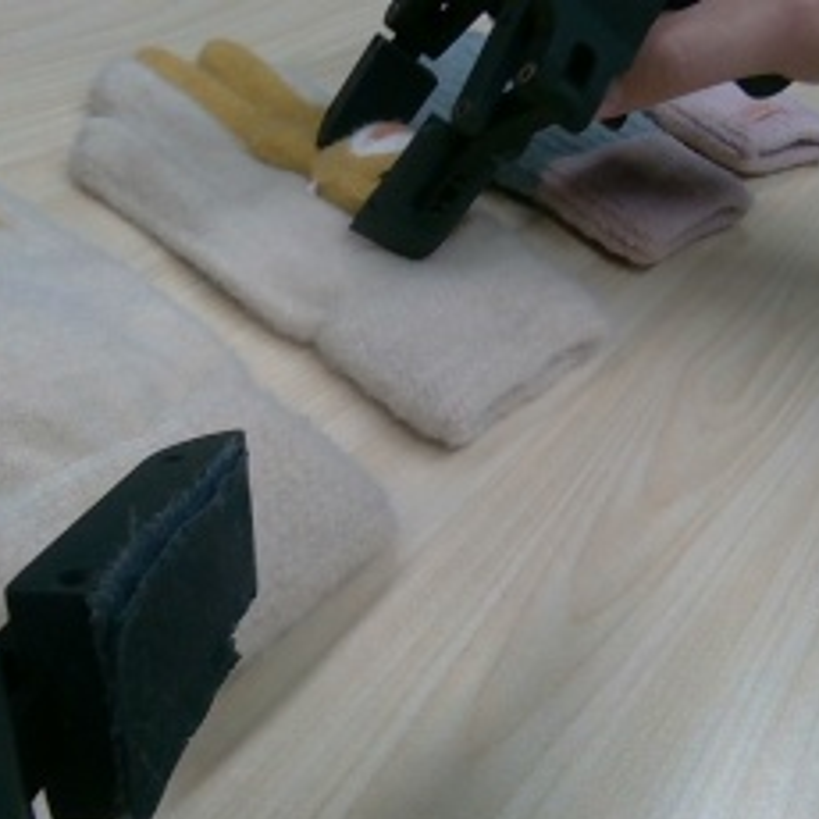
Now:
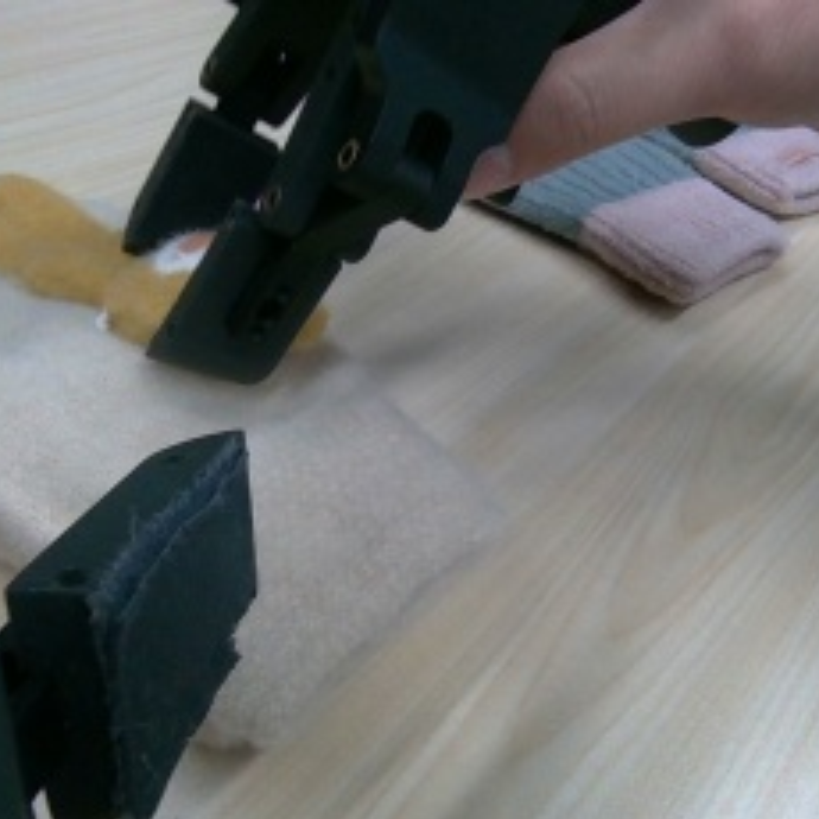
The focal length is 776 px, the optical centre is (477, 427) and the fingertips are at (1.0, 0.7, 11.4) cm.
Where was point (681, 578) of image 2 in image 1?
[647, 555]
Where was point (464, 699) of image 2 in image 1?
[418, 691]
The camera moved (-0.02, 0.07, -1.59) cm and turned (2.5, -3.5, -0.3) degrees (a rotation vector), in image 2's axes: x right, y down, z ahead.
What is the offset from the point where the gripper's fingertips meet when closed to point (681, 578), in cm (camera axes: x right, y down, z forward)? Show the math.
Match in image 1: (647, 555)
Lens distortion: small
With the camera's turn undone = (647, 555) rotated by (-2.5, 3.5, 0.3) degrees = (698, 593)
Disparity in x = 698 − 681 = 17 px
Pixels from centre = 698 − 477 = 221 px
Depth = (focal length × move right − pixels from centre × move ahead) ÷ disparity = (776 × (-0.02) − 221 × (-1.59)) ÷ 17 = (-15.52 − (-351.39)) ÷ 17 = 335.87 ÷ 17 = 19.8 cm
Right of the camera = (x − centre x) × depth ÷ focal length = (681 − 477) × 19.8 ÷ 776 = 5.2 cm
Down from the camera = (y − centre y) × depth ÷ focal length = (578 − 427) × 19.8 ÷ 776 = 3.9 cm
Offset = (right, down, depth) − fingertips = (5.2, 3.9, 19.8) − (1.0, 0.7, 11.4) = (4.2, 3.2, 8.4) cm
If I closed now, would that point be between the fingertips? no
